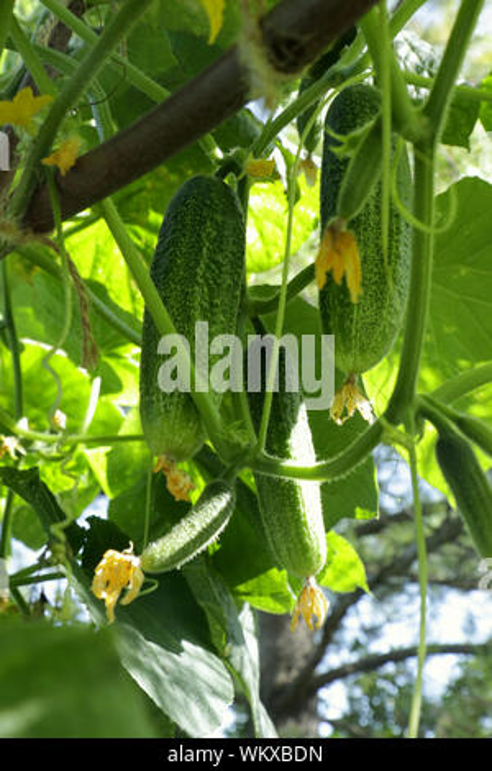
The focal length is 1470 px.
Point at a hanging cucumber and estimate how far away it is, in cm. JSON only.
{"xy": [359, 245], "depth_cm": 60.7}
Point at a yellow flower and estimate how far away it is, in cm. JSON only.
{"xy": [340, 260], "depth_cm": 51.9}
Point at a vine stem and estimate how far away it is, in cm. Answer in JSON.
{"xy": [420, 581], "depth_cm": 54.5}
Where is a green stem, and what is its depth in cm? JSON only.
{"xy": [282, 291], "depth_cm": 60.8}
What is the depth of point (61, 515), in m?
0.764
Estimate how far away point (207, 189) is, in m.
0.663
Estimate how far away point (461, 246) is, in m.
0.835
